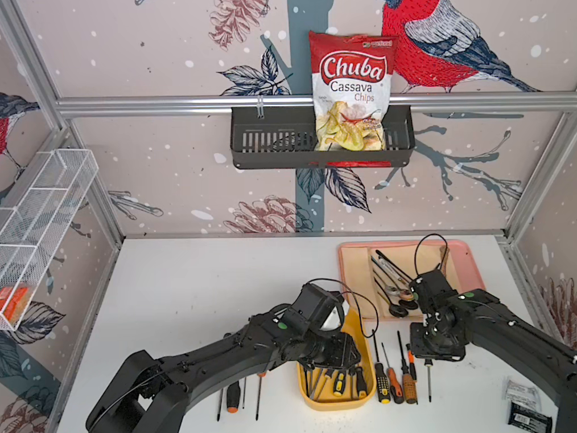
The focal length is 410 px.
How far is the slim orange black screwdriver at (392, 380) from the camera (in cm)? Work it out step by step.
True size ≈ 11.7 cm
Endpoints: (384, 355), (400, 404)
Size in pixels = √((400 − 384)² + (404 − 355)²) = 52 px
Distance = focal length × true size ÷ size in pixels = 410 × 11.7 ÷ 52 = 92.2 cm
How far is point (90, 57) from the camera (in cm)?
88.4
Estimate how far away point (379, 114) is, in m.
0.871
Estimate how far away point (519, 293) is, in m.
1.107
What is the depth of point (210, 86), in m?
0.947
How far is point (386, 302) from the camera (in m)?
1.072
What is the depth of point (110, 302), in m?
1.091
